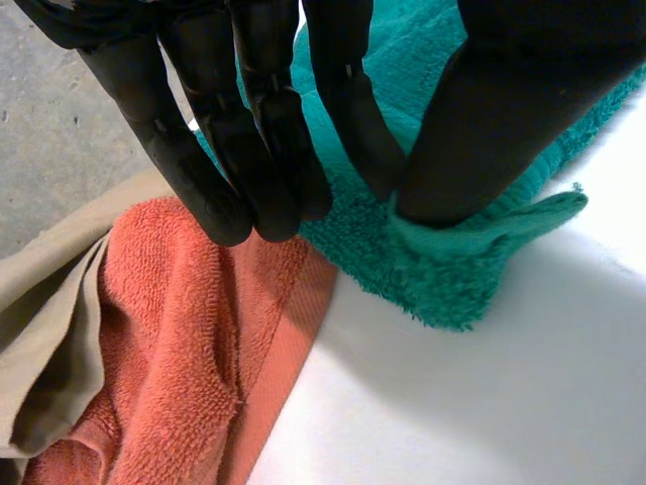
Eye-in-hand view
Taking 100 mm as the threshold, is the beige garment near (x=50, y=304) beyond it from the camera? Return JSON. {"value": true}
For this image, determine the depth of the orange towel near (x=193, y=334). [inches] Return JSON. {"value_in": 6}
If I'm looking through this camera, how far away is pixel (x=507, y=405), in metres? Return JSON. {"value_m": 0.11}
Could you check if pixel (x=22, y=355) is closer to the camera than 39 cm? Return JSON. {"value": true}
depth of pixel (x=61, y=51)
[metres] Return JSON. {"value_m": 0.43}
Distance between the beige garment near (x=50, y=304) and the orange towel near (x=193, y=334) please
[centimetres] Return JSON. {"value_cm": 9}
